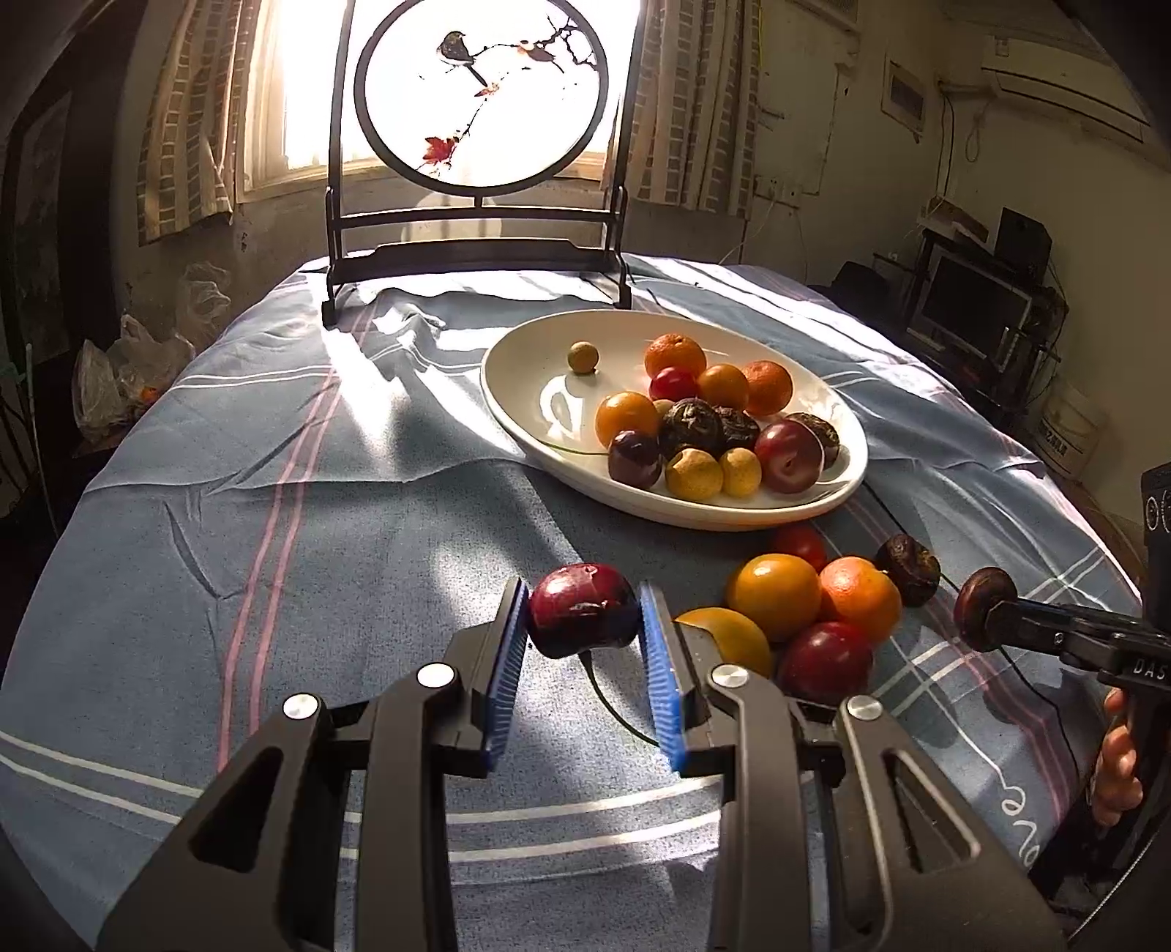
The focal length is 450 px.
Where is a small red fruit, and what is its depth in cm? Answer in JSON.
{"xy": [677, 384], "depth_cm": 28.1}
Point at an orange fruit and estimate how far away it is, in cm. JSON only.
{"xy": [860, 596], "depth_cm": 15.1}
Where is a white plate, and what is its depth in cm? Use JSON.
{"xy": [539, 398], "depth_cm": 28.7}
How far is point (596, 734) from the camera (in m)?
0.136
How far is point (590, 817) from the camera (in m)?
0.112
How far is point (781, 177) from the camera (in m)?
1.093
